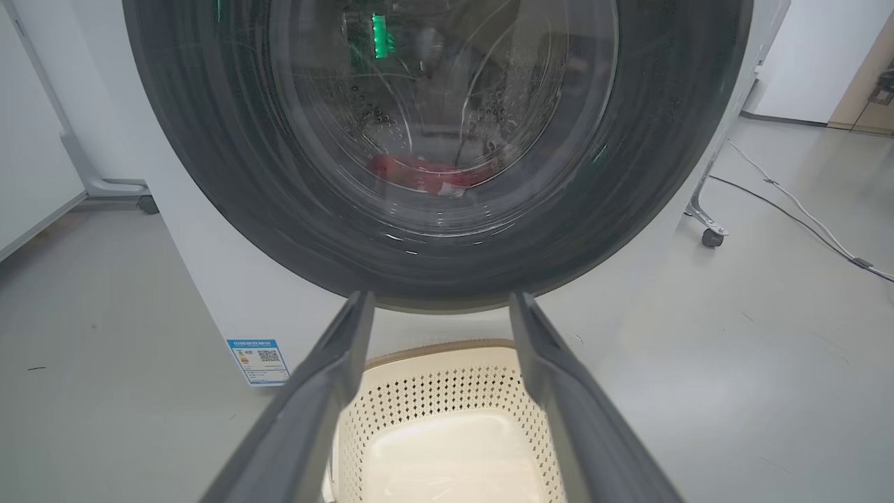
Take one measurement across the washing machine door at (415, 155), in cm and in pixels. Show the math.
True size ~ 43.0 cm
Edge pixels: (177, 155), (698, 155)
Size in pixels = 698 - 177 = 521 px
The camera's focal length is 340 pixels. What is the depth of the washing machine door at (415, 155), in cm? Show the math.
Distance from the camera = focal length * true size / size in pixels = 340 * 43.0 / 521 = 28.1 cm
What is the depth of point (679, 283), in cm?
81.5
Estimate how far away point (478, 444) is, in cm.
47.1
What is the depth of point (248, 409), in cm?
49.7
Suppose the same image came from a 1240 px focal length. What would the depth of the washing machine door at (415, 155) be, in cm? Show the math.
Distance from the camera = focal length * true size / size in pixels = 1240 * 43.0 / 521 = 102.3 cm
